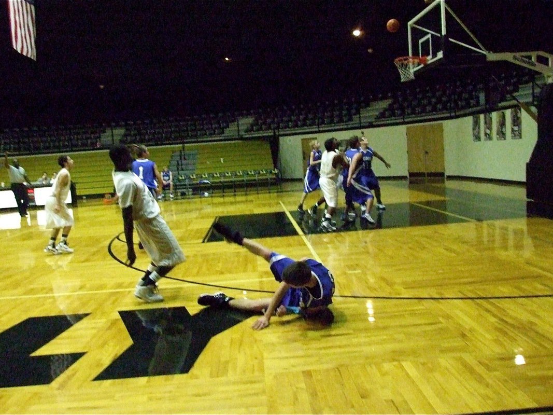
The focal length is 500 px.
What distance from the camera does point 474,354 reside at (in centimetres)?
298

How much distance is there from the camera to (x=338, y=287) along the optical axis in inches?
182

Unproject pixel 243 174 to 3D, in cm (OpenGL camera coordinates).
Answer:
(-119, 119, -1816)

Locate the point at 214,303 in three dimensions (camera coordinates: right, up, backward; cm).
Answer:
(-52, -80, -420)

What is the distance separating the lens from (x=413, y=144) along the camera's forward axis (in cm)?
1972

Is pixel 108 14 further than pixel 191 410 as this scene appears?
Yes

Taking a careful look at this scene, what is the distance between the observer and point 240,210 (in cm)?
1171

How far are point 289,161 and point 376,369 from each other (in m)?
20.7

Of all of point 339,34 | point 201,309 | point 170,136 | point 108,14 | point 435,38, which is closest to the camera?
point 201,309

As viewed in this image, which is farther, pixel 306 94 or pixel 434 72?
pixel 306 94

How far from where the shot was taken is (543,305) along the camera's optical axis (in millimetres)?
3809

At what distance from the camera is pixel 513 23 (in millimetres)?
12149

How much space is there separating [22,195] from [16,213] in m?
2.21

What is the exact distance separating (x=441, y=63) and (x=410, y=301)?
6.22 meters

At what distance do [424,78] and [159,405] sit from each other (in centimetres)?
2013

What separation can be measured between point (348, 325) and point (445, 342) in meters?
0.70

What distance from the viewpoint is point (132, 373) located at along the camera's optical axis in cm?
298

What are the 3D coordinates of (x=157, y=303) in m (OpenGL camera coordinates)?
(-1.06, -0.85, -4.51)

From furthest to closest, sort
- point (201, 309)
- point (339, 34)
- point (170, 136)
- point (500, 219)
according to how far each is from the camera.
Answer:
point (170, 136) > point (339, 34) > point (500, 219) > point (201, 309)

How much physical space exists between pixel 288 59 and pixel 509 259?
54.2 feet

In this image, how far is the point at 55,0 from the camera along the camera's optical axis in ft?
42.4

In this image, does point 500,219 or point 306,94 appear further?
point 306,94

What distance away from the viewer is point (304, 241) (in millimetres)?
7112
